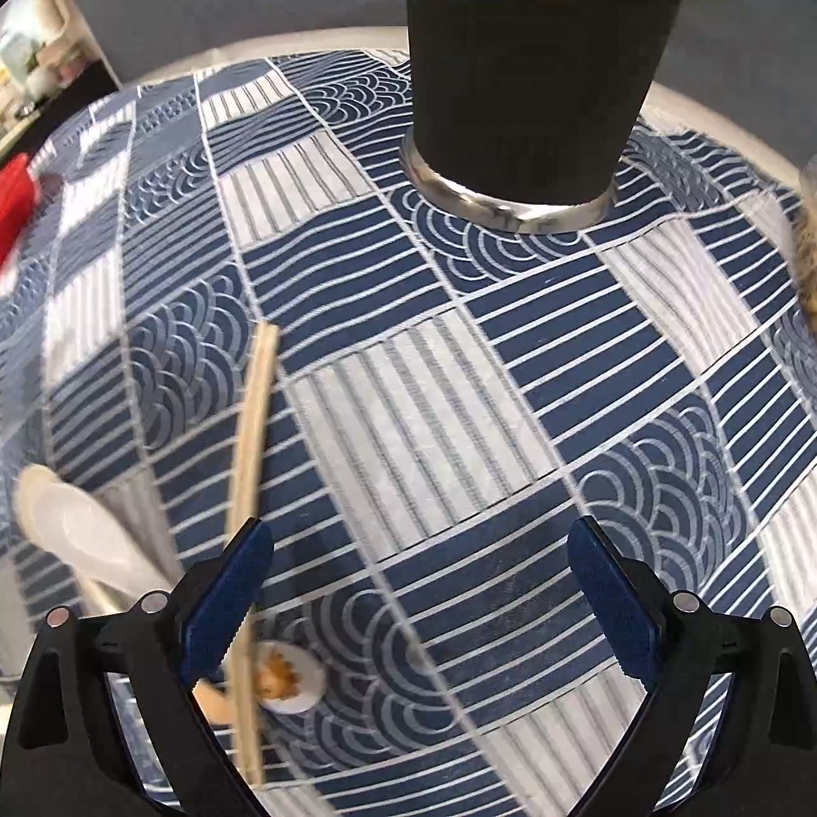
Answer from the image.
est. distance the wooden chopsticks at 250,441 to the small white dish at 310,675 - 9 cm
